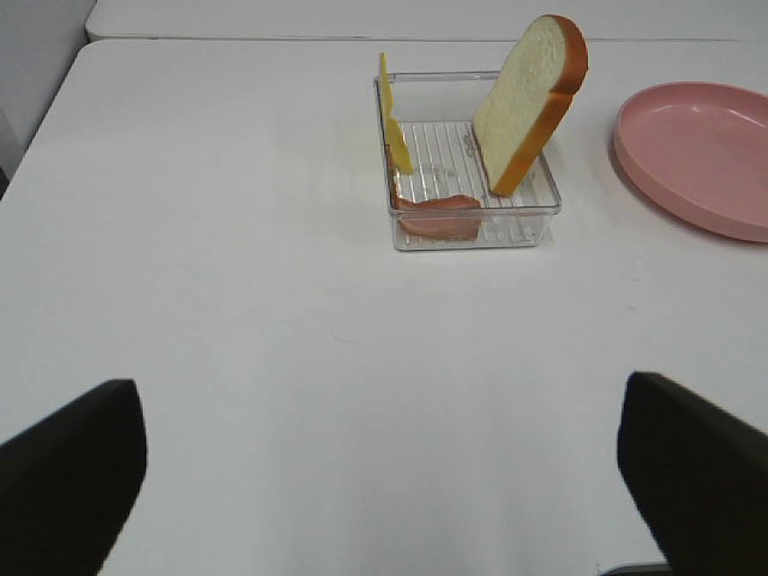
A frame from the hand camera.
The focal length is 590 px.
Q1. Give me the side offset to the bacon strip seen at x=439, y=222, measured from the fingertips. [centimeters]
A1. right: 5.1 cm

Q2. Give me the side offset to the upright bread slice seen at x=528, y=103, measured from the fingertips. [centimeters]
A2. right: 12.4 cm

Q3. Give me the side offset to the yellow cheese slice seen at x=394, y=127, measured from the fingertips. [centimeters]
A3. right: 1.7 cm

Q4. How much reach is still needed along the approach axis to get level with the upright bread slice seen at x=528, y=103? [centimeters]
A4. 39.0 cm

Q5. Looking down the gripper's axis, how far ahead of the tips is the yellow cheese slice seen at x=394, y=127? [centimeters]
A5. 43.0 cm

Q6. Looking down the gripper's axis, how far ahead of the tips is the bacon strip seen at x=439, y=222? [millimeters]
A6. 344 mm

